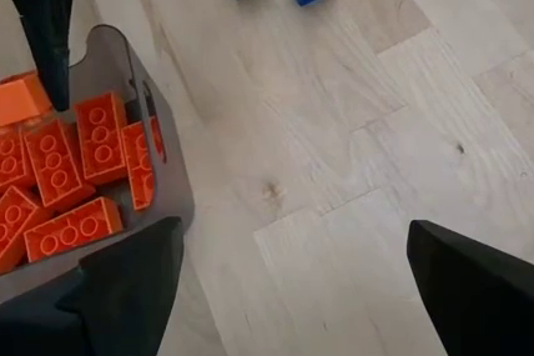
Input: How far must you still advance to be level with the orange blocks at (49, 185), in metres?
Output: It's 0.176 metres.
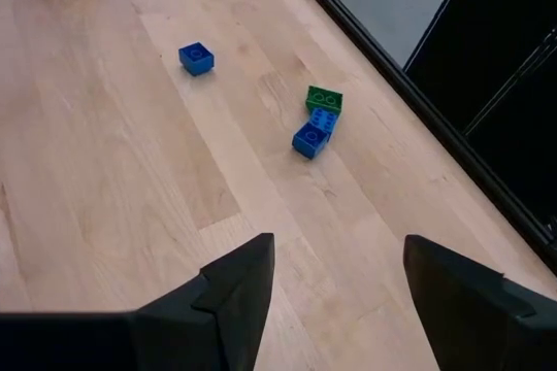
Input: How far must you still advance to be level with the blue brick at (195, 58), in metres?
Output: It's 0.359 metres.
